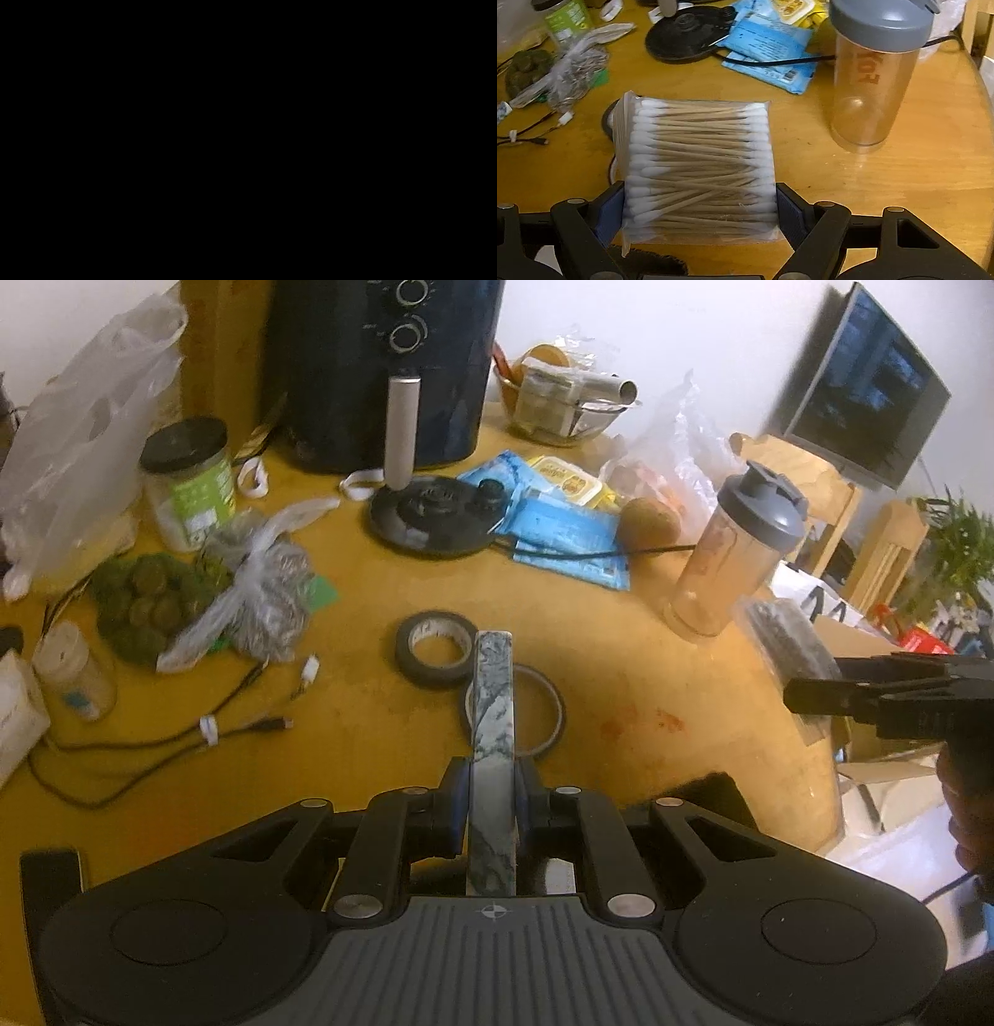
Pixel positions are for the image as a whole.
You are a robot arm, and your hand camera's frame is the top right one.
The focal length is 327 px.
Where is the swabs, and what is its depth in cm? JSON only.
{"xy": [700, 163], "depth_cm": 13.0}
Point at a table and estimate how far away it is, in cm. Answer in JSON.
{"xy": [897, 180], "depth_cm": 26.5}
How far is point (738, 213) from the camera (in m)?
0.122
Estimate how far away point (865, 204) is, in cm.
26.1
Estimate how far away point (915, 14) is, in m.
0.178
